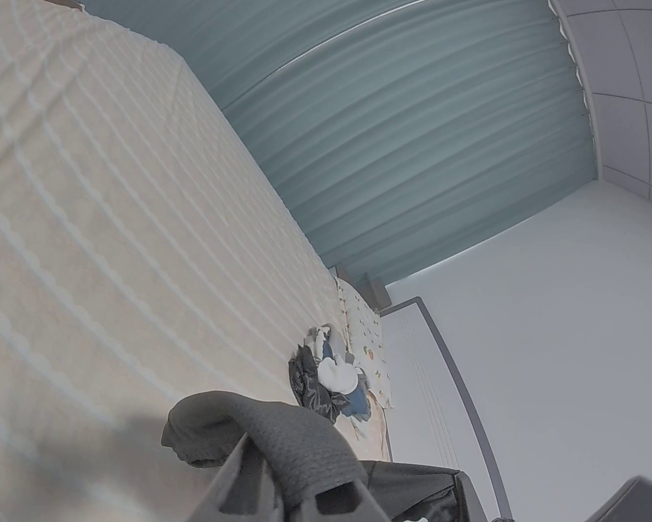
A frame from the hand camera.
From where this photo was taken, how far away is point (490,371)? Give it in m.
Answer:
approx. 1.094 meters
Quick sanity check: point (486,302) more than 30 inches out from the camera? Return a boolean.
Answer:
true
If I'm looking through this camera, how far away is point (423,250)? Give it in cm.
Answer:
approx. 193.6 centimeters
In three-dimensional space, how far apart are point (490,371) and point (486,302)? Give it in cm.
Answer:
approx. 47.8 centimeters
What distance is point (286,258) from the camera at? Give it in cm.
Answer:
approx. 96.8 centimeters
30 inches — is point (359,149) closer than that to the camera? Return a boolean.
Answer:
false
